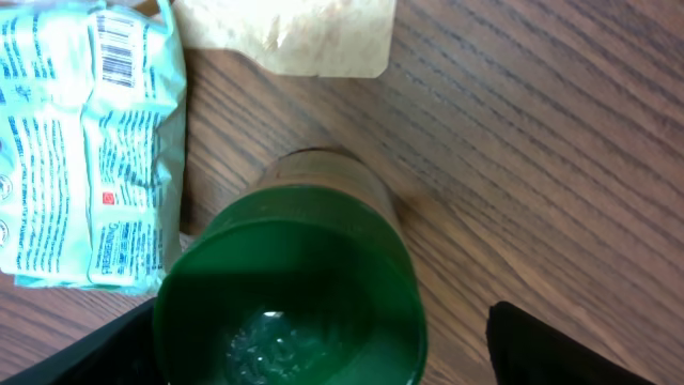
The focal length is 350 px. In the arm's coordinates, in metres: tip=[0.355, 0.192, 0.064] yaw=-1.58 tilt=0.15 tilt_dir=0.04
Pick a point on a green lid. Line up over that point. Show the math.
Green lid: at (289, 289)
Spot straight below the gripper: (338, 318)
Error right in the picture ≈ -0.010 m
Error up in the picture ≈ 0.018 m
Picture right, in the arm's axes = (cos(yaw), sin(yaw)) = (cos(-1.58), sin(-1.58)) = (-0.009, -1.000)
Picture up, in the arm's axes = (-sin(yaw), cos(yaw)) = (1.000, -0.009)
Move = error right · picture right + error up · picture up = -0.010 · (-0.009, -1.000) + 0.018 · (1.000, -0.009) = (0.018, 0.010) m
Target = tip + move = (0.355, 0.192) + (0.018, 0.010) = (0.373, 0.202) m
Length of the move = √(0.018² + 0.010²) = 0.021 m
Lined up before the move (within 0.02 m)? 0.021 ≥ 0.02, so no
